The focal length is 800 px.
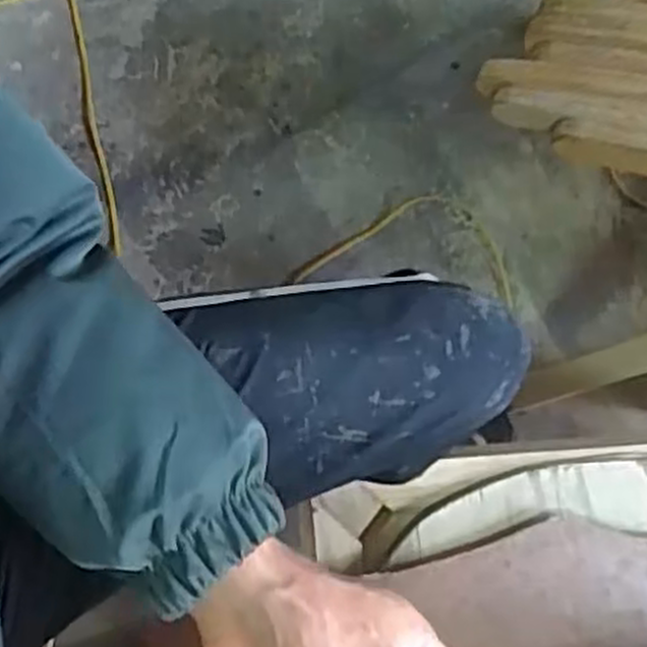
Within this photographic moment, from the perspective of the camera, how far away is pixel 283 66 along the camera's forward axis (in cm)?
110.1

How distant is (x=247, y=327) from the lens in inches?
19.93

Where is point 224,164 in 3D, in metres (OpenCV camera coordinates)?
(-0.137, -0.219, 1.074)

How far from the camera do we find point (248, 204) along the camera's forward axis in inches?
42.04

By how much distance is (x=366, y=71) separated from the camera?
112.8cm

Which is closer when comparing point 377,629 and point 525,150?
point 377,629

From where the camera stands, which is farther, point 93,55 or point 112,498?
point 93,55

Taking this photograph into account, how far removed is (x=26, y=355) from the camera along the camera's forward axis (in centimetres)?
34.3

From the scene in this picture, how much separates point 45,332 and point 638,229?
94.5 centimetres

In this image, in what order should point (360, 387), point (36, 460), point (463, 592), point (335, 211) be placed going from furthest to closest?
1. point (335, 211)
2. point (463, 592)
3. point (360, 387)
4. point (36, 460)

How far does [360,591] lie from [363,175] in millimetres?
782

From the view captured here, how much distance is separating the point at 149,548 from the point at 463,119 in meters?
0.903

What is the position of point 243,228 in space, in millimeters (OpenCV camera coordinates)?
(-108, -129, 1062)

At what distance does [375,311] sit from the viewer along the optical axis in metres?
0.523

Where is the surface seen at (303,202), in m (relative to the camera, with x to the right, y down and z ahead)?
(-0.029, -0.166, 1.086)

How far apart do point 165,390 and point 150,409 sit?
13mm

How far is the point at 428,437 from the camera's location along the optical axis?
532 millimetres

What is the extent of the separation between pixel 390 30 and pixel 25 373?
0.961 meters

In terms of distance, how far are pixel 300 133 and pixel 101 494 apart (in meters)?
0.829

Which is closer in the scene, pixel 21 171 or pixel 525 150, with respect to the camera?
pixel 21 171

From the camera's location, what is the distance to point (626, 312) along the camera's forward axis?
3.552ft

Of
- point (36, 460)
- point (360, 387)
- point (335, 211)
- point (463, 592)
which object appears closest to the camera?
point (36, 460)

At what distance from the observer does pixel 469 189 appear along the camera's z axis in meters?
1.102
